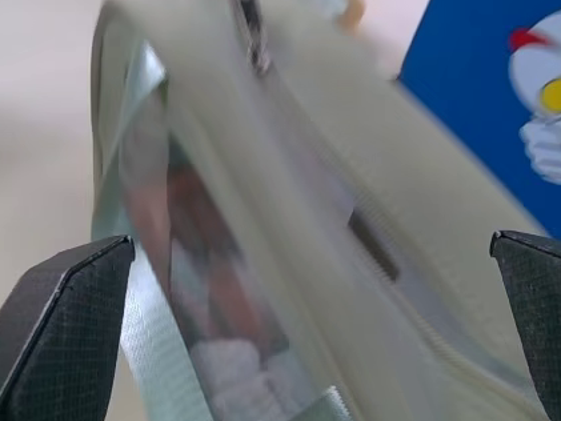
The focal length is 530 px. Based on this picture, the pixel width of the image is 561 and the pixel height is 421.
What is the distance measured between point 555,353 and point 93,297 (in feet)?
0.236

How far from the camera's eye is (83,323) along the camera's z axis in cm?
7.4

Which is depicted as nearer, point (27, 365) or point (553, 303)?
point (27, 365)

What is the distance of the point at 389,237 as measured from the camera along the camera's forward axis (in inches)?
5.34

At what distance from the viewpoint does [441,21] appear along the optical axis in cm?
36.7

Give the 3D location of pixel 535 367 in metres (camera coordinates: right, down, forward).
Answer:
(0.042, 0.026, 0.088)

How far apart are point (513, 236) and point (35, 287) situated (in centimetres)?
8.1

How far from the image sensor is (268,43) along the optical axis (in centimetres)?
17.0

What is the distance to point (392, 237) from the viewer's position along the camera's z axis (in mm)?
136

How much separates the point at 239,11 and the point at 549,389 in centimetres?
14.2

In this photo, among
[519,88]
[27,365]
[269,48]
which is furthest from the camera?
[519,88]

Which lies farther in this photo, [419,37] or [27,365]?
[419,37]

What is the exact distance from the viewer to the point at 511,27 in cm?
33.0

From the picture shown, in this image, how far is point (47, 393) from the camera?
0.206ft

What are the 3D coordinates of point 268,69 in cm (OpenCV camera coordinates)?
(-0.4, -4.3, 16.3)

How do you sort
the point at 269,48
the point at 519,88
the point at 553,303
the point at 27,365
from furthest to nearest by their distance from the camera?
the point at 519,88 → the point at 269,48 → the point at 553,303 → the point at 27,365

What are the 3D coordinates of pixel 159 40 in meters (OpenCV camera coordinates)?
(-0.038, -0.054, 0.167)

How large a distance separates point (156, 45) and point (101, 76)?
0.052 m

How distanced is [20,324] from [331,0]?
1.484ft

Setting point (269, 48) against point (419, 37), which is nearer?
point (269, 48)

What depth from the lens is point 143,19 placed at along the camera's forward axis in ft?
0.564

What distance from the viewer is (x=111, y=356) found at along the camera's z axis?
8.5 cm
